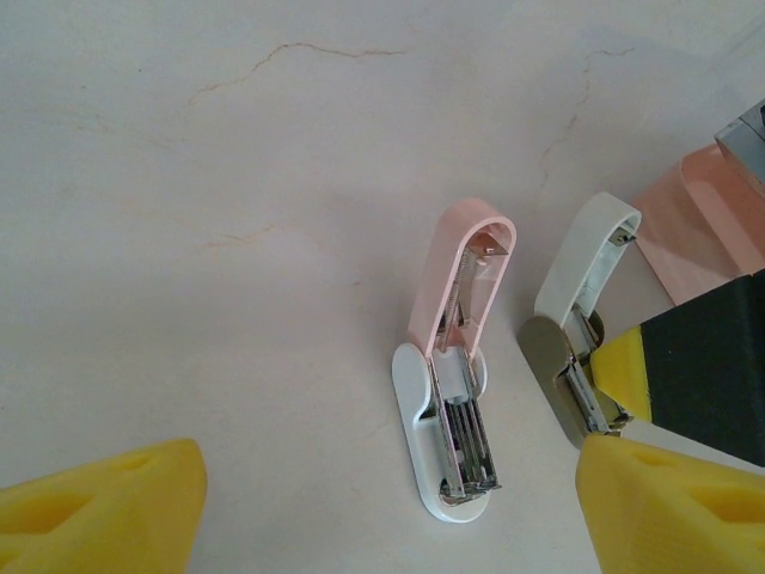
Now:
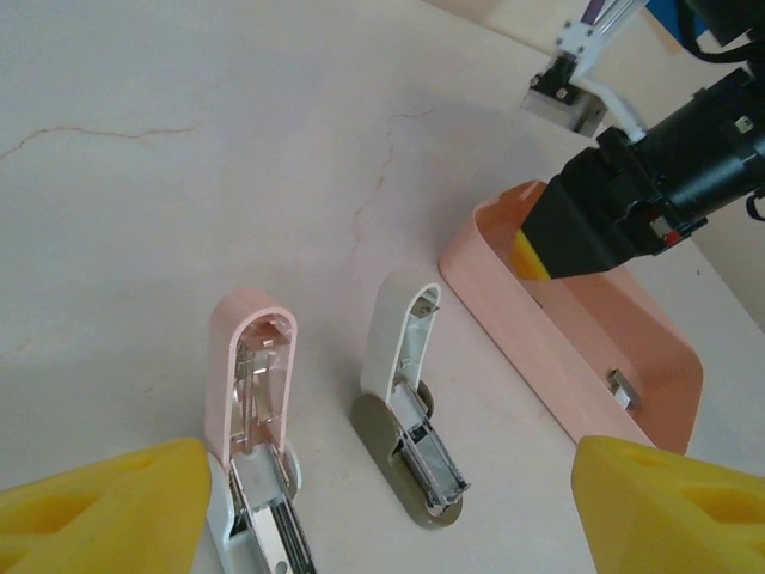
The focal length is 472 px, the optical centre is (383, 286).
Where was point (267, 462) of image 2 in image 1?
[457, 363]
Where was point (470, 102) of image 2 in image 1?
[679, 41]
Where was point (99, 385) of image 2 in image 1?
[321, 271]
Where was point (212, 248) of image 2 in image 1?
[414, 167]
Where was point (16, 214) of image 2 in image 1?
[264, 117]
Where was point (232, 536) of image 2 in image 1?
[421, 419]
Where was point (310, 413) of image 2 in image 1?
[488, 332]
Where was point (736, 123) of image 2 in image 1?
out of view
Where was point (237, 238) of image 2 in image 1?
[435, 161]
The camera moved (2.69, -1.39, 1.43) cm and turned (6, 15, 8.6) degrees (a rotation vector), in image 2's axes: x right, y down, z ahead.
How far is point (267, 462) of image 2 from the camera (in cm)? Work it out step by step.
In image 1: (457, 363)
Lens distortion: small
Corrected for the turn = (457, 363) rotated by (-6, -15, -8.6) degrees = (348, 411)
Parallax in x = 348 − 267 = 81 px
Pixels from centre = 348 − 383 = -35 px
Depth = (focal length × move right − pixels from centre × move ahead) / parallax = (472 × 2.69 − (-35) × 1.43) / 81 = (1269.68 − (-50.05)) / 81 = 1319.73 / 81 = 16.3 cm
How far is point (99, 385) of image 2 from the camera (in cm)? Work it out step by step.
In image 1: (321, 271)
Lens distortion: small
Corrected for the turn = (321, 271) rotated by (-6, -15, -8.6) degrees = (190, 341)
Parallax in x = 190 − 99 = 91 px
Pixels from centre = 190 − 383 = -193 px
Depth = (focal length × move right − pixels from centre × move ahead) / parallax = (472 × 2.69 − (-193) × 1.43) / 91 = (1269.68 − (-275.99)) / 91 = 1545.67 / 91 = 17.0 cm
